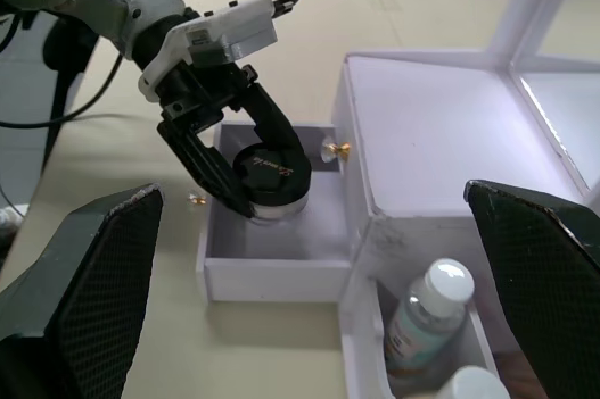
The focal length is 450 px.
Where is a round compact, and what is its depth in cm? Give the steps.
Pixel: (274, 176)
Edges: (261, 143), (294, 214)
Apparent span = √((294 − 261)² + (214 − 143)²) = 78 px
Real span ≈ 5.5 cm
Distance = focal length × real span ÷ apparent span = 450 × 5.5 ÷ 78 = 31.7 cm
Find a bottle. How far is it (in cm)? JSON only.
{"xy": [432, 310], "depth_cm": 22.0}
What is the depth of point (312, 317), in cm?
29.9
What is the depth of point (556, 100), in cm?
29.2
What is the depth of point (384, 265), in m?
0.261
